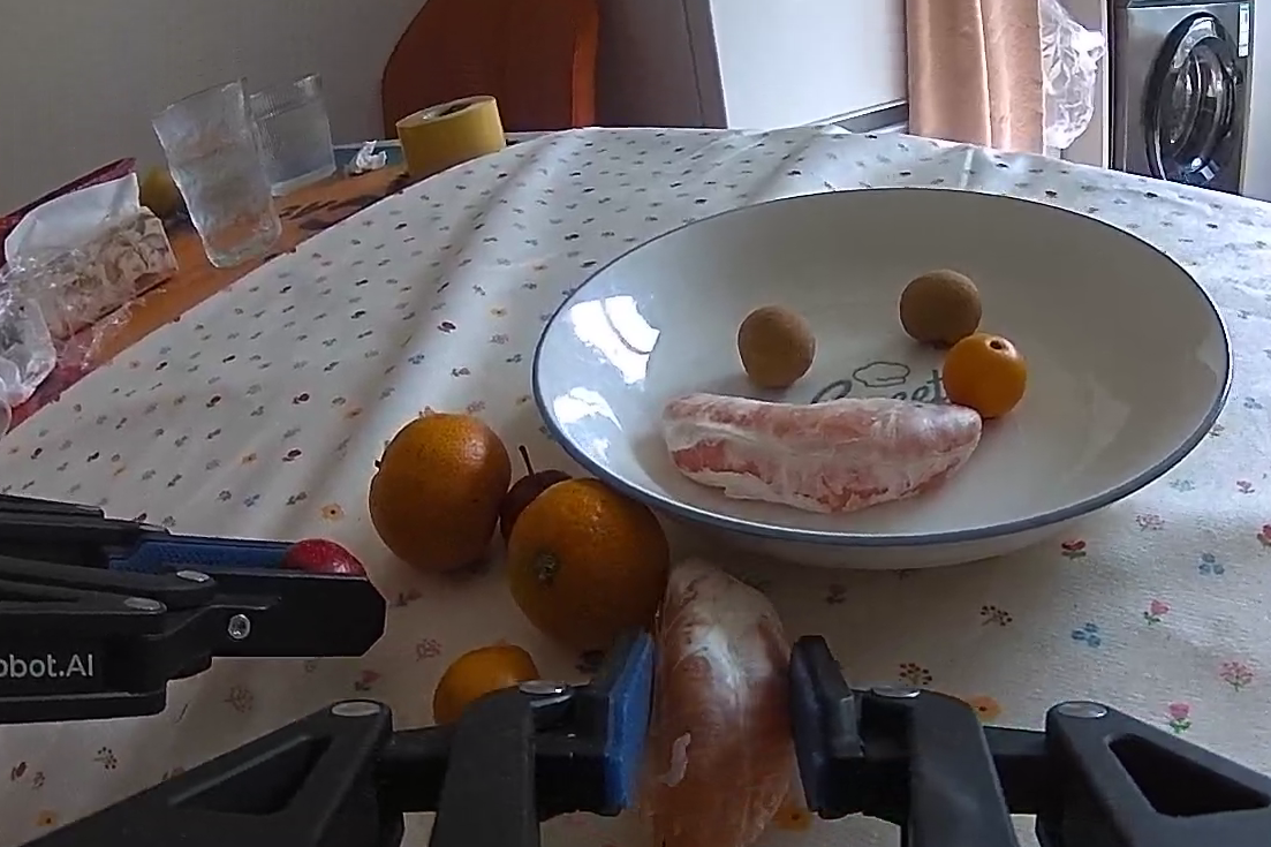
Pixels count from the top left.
Does the yellow tape roll sit sideways between the peeled pink pomelo segment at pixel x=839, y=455 and the image's left edge?
a) no b) yes
b
Which direction word would mislead someone about where the yellow tape roll is relative to the peeled pink pomelo segment, right or left?
a) left b) right
b
Would the camera flash's light be weaker by the time it reached the peeled pink pomelo segment than at the yellow tape roll?
a) yes b) no
b
Which wording, farther from or closer to, turns 'the peeled pink pomelo segment is ___ the lens than the yellow tape roll' into a correct statement?
a) farther from b) closer to
b
